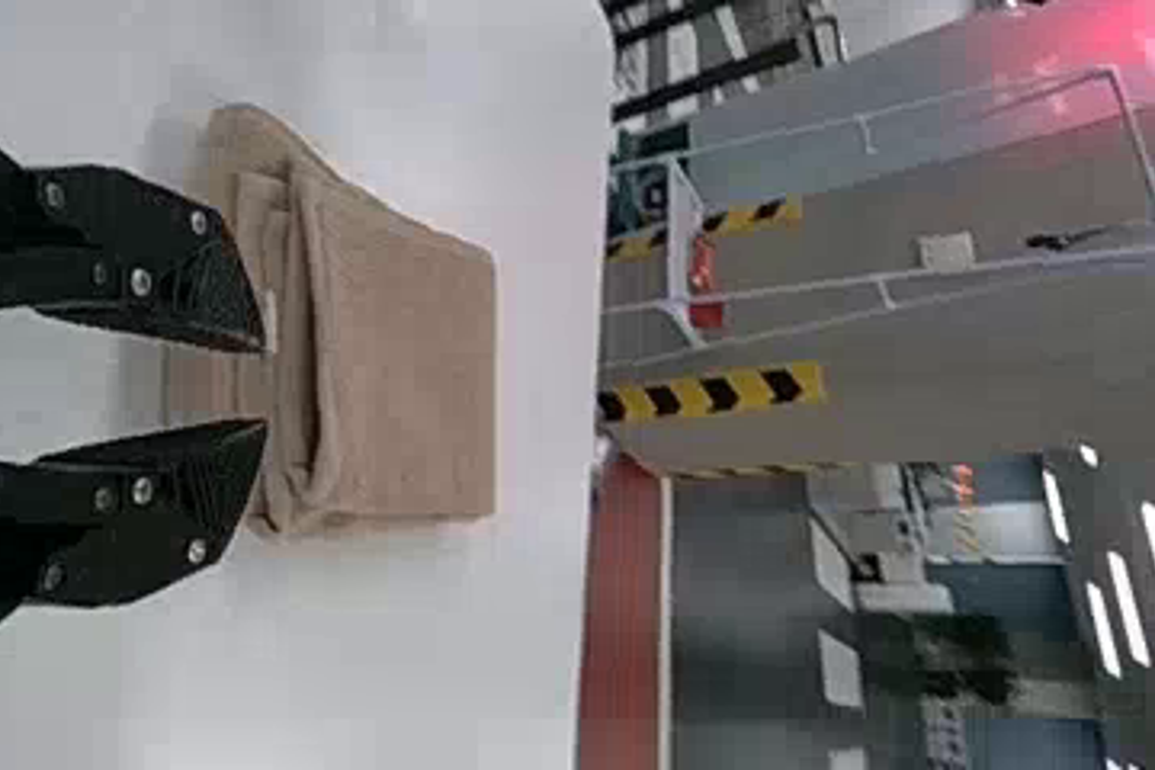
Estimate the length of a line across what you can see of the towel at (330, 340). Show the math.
Physical size ≈ 17.6 cm
Edge pixels: (327, 532), (333, 176)
Size in the image = sqrt((333 - 327)^2 + (532 - 176)^2) = 356 px
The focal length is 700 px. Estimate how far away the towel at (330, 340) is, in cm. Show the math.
Depth = focal length * physical size / size in the image = 700 * 17.6 / 356 = 34.6 cm
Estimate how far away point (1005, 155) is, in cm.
200.2
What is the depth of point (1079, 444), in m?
2.23
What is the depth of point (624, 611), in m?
2.78
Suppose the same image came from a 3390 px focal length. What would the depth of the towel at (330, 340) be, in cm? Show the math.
Depth = focal length * physical size / size in the image = 3390 * 17.6 / 356 = 167.6 cm
